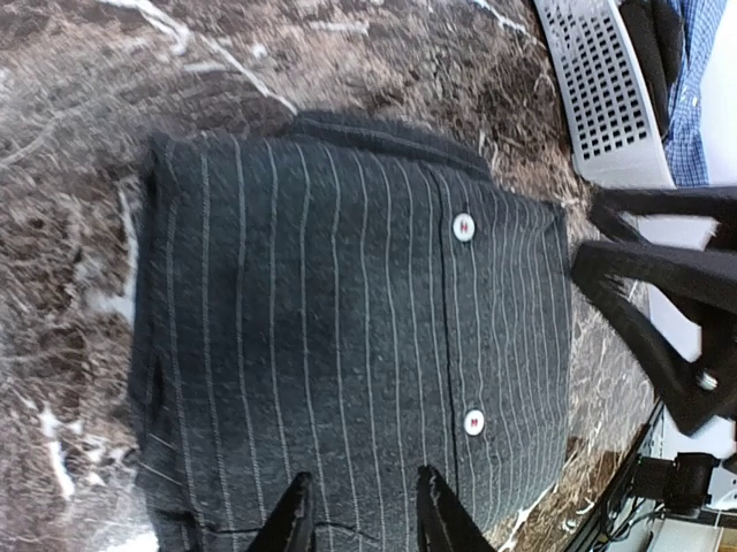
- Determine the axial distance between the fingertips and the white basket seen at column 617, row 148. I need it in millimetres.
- approx. 258 mm
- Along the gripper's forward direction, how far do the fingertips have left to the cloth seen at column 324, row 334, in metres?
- approx. 0.056 m
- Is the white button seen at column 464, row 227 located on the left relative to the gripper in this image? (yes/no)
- no
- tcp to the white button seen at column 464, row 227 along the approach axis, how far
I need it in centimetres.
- approx. 10.4 cm
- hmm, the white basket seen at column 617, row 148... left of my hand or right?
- right
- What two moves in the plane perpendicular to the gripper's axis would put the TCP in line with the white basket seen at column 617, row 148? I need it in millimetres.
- 235 mm right; 75 mm up
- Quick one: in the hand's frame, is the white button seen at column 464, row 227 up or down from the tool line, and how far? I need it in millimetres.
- 38 mm up
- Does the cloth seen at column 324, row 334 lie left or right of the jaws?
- left
